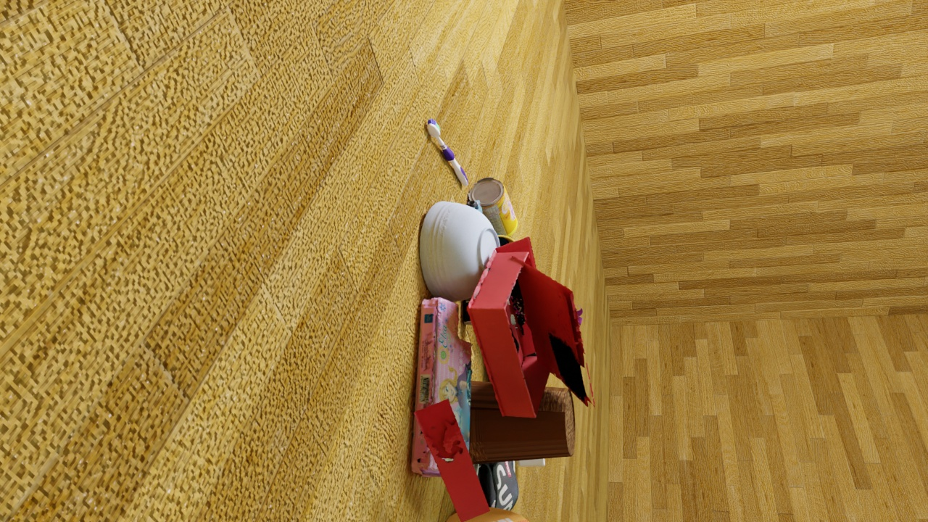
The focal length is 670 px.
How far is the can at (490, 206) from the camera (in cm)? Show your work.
Edge pixels: (474, 183), (516, 229)
Real size parallel to the image plane ≈ 11.1 cm
Apparent size = √((516 - 474)² + (229 - 183)²) = 62 px
Depth = focal length · real size / apparent size = 670 · 11.1 / 62 = 120.0 cm
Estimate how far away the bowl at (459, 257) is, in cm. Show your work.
Edge pixels: (457, 202), (457, 301)
Real size parallel to the image plane ≈ 14.3 cm
Apparent size = 301 - 202 = 99 px
Depth = focal length · real size / apparent size = 670 · 14.3 / 99 = 96.8 cm
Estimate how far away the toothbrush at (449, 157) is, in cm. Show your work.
Edge pixels: (428, 120), (467, 185)
Real size parallel to the image plane ≈ 12.0 cm
Apparent size = √((467 - 428)² + (185 - 120)²) = 76 px
Depth = focal length · real size / apparent size = 670 · 12.0 / 76 = 105.8 cm
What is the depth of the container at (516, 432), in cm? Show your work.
Edge pixels: (470, 422), (574, 422)
Real size parallel to the image plane ≈ 16.0 cm
Apparent size = 574 - 470 = 104 px
Depth = focal length · real size / apparent size = 670 · 16.0 / 104 = 103.1 cm
